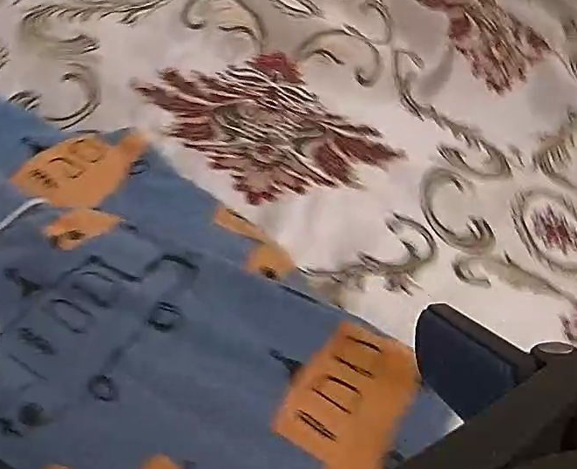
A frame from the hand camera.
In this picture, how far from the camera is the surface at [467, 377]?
11.2cm
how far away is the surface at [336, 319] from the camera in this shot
25.1cm
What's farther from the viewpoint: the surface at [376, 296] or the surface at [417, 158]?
the surface at [417, 158]
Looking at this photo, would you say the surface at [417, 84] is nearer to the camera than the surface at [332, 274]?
no
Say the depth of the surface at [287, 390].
22.7cm
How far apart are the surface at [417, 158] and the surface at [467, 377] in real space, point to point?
33.1cm
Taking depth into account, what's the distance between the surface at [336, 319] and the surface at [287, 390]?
3.7cm
